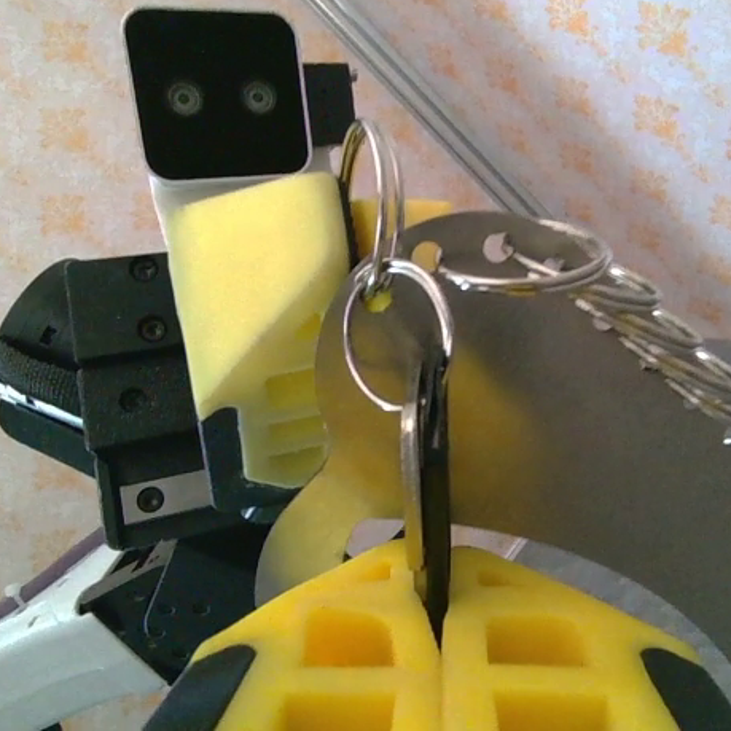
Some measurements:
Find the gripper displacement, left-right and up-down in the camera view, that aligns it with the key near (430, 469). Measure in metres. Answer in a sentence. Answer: Lining the jaws up with the key near (430, 469) requires a translation of 0.002m left and 0.025m up.
